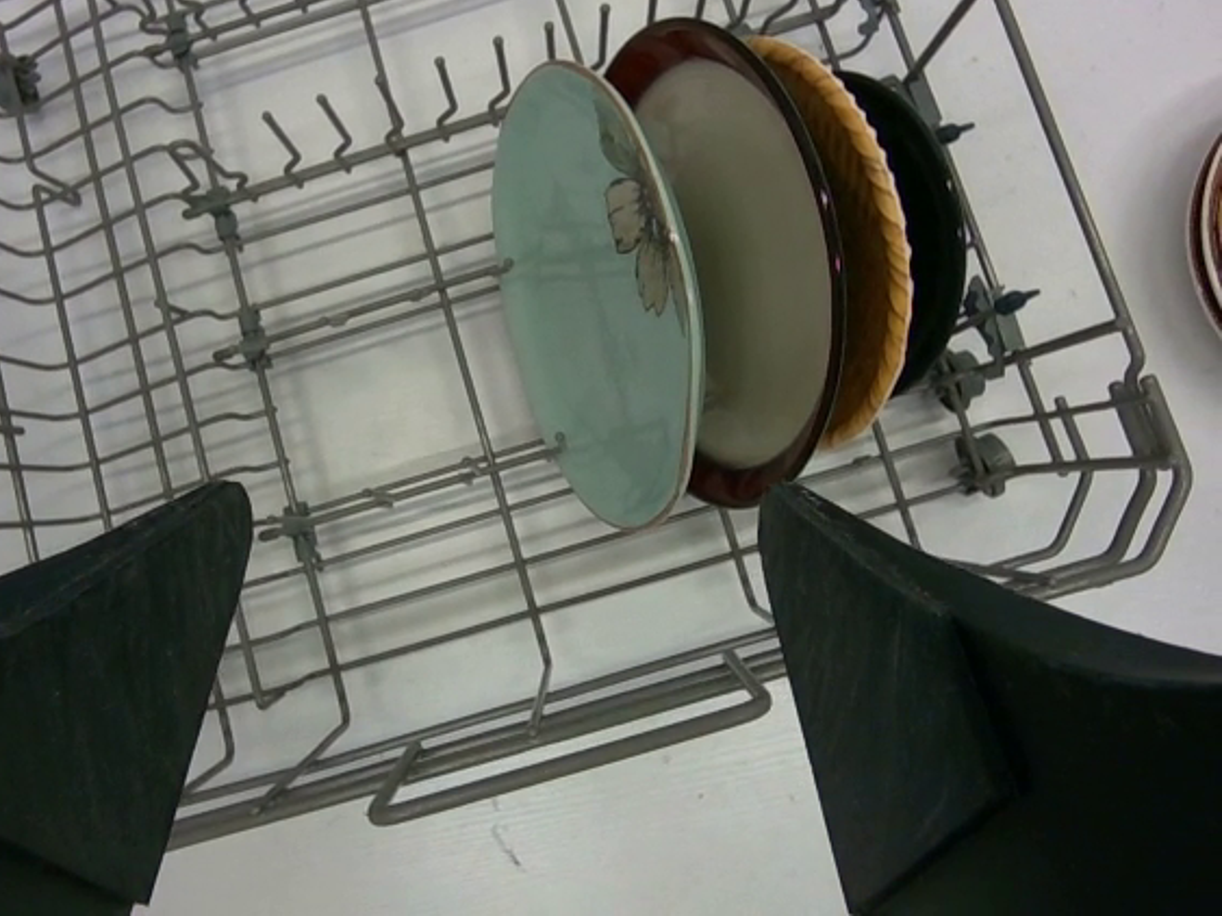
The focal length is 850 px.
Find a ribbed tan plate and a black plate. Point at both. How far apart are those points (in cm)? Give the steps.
Ribbed tan plate: at (854, 157), depth ~ 29.0 cm
Black plate: at (930, 200), depth ~ 31.8 cm
Offset in the image plane ~ 4.0 cm
Depth offset = 31.8 - 29.0 = 2.8 cm
Straight-line distance = sqrt(offset in the image plane**2 + depth offset**2) = sqrt(4.0**2 + 2.8**2) = 4.9 cm
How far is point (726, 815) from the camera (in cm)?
43.9
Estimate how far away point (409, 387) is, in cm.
48.2
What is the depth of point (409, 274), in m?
0.49
